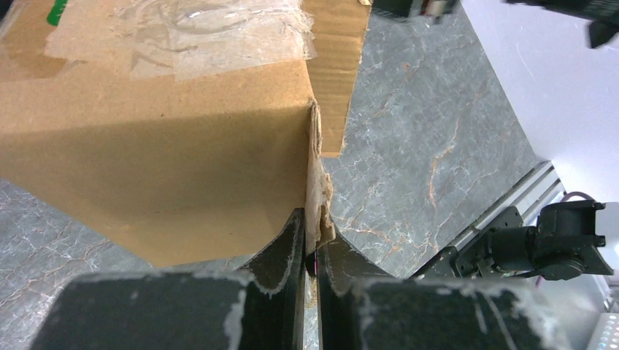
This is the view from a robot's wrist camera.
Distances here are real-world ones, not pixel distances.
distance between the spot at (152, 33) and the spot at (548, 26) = 28 inches
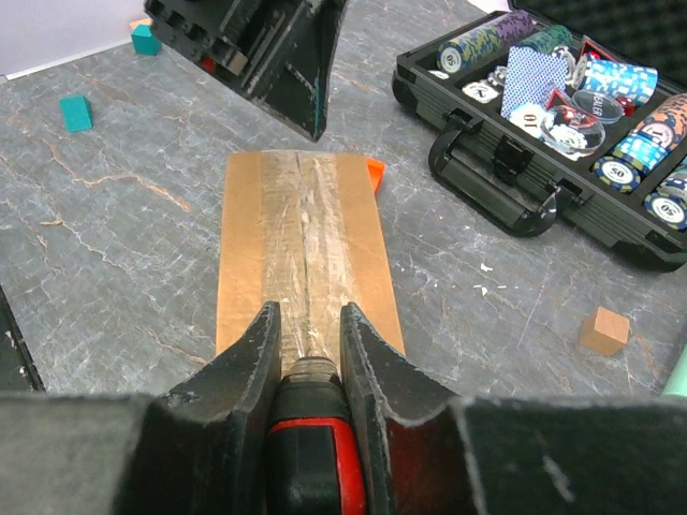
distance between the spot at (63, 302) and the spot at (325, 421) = 14 inches
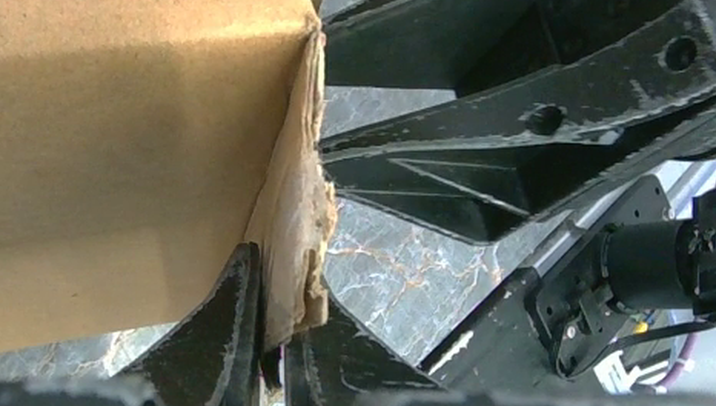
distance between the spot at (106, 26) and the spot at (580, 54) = 6 inches
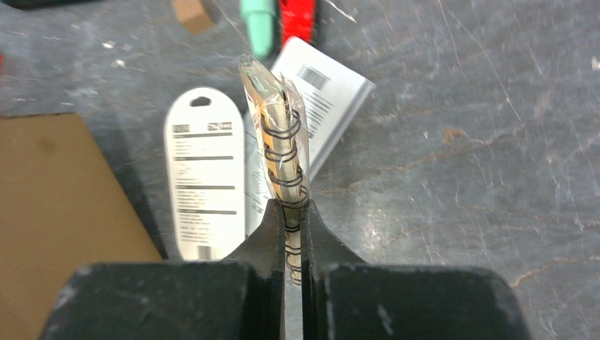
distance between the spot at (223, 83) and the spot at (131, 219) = 6 inches
